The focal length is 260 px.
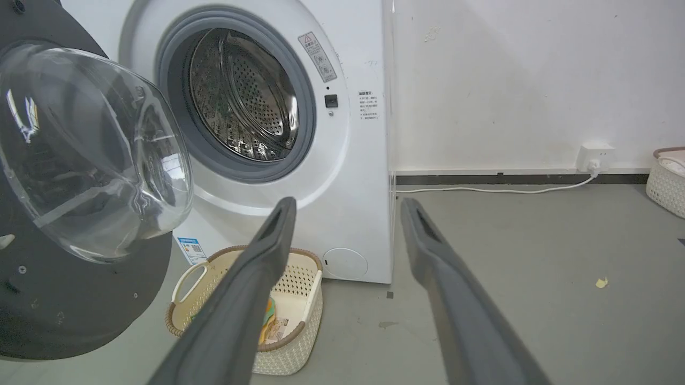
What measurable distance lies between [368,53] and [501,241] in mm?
674

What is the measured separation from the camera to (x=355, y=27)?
38.3 cm

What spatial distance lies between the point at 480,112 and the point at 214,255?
0.94 metres

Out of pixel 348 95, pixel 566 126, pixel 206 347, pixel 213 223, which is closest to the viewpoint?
pixel 206 347

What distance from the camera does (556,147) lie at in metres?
0.90

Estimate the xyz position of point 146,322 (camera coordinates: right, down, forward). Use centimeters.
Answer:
(-51.1, 35.1, 67.4)

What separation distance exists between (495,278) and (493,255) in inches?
3.31

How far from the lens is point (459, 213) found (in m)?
0.91

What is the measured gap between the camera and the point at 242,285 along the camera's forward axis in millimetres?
73

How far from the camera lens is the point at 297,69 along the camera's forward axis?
0.45 meters

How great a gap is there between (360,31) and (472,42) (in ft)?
1.99

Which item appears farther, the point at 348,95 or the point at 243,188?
the point at 243,188

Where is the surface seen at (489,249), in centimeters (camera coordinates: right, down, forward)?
(42.9, 17.3, 74.9)

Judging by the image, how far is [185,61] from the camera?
53.1 centimetres

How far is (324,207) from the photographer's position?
56.8 centimetres

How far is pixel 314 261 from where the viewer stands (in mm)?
600

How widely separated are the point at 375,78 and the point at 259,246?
38.9cm

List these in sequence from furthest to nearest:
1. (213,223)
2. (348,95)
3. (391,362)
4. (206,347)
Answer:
(213,223)
(391,362)
(348,95)
(206,347)

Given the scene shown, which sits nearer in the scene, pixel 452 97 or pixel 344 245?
pixel 344 245

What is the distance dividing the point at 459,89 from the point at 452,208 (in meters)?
0.41

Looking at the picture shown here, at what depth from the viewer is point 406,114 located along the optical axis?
95.8cm

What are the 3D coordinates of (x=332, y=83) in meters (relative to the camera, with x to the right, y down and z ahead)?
(-0.014, -0.183, 0.449)
